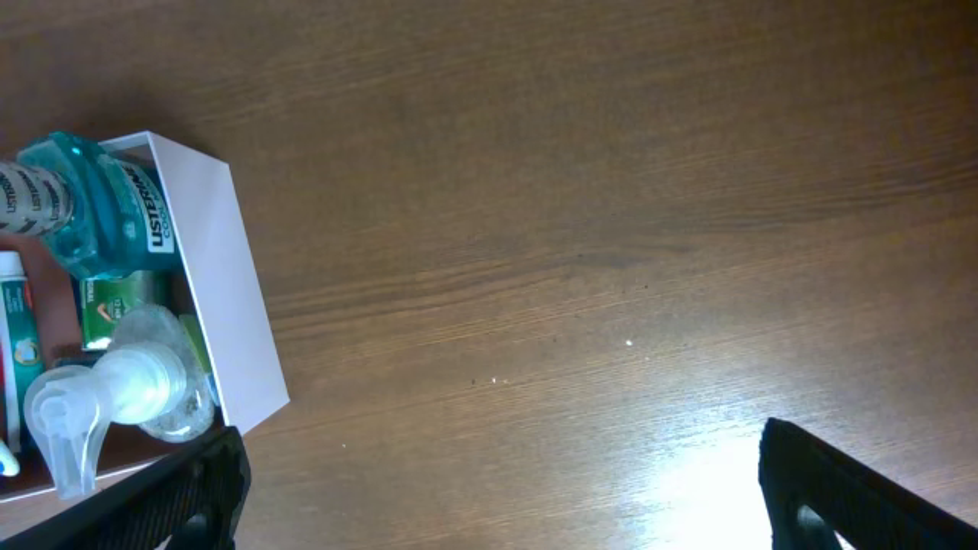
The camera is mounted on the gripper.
Operator: Work out how far left or right the blue mouthwash bottle is from the claw. Answer in m. Leave out the unit. Count left as positive.
Robot: 0.201
Operator: What's the image-vertical offset of the blue mouthwash bottle from the gripper's line in the wrist camera? Answer in m. Leave out the unit. Count down as positive.
Robot: -0.003
Operator: Would a 0.3 m advance of the TCP along its approach vector fall short of the blue mouthwash bottle?
Robot: no
